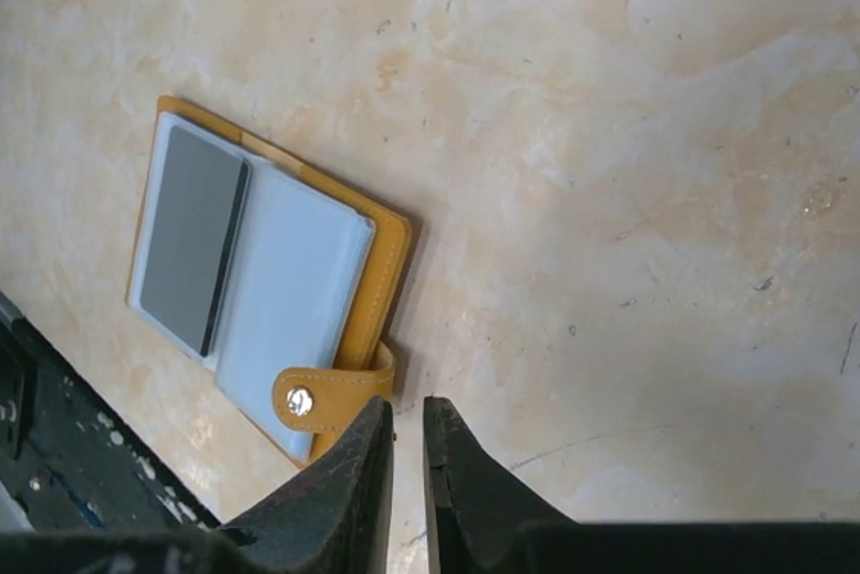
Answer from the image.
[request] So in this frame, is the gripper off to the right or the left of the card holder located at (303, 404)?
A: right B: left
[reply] A: right
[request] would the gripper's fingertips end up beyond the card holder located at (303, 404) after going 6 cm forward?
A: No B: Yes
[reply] B: Yes
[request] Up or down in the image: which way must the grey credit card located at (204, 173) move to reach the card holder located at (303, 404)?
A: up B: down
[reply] B: down
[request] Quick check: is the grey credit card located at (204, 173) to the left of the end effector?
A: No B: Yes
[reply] B: Yes
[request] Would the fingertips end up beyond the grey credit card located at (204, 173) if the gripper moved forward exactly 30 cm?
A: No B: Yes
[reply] B: Yes
